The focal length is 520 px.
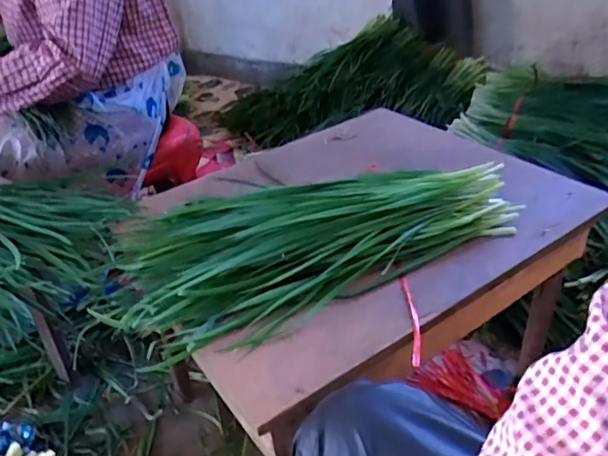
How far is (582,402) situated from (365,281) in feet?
1.058

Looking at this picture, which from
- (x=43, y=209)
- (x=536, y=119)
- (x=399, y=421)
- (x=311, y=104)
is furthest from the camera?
(x=311, y=104)

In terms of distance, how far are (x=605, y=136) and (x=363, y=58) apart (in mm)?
723

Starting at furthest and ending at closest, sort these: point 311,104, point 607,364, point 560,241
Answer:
1. point 311,104
2. point 560,241
3. point 607,364

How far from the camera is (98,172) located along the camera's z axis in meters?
1.056

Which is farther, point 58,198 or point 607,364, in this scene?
point 58,198

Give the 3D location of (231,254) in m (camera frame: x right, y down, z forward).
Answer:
(-0.087, 0.033, 0.628)

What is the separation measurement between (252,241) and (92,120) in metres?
0.592

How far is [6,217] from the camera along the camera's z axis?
72.1cm

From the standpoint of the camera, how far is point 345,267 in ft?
2.031

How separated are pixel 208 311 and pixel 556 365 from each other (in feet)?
1.182

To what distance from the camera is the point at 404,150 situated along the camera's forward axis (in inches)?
37.25

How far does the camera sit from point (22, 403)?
0.988m

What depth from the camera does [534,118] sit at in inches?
53.30

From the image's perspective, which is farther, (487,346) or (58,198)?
(487,346)

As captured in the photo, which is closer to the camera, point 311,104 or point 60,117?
point 60,117

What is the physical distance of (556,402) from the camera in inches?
12.85

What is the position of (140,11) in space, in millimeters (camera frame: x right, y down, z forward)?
(-319, -420, 1001)

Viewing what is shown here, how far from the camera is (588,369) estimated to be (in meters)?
0.314

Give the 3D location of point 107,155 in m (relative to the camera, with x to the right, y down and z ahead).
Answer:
(-0.413, -0.153, 1.080)

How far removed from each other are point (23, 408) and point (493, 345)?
91.4 cm

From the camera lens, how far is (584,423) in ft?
1.024

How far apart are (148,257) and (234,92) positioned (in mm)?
1683
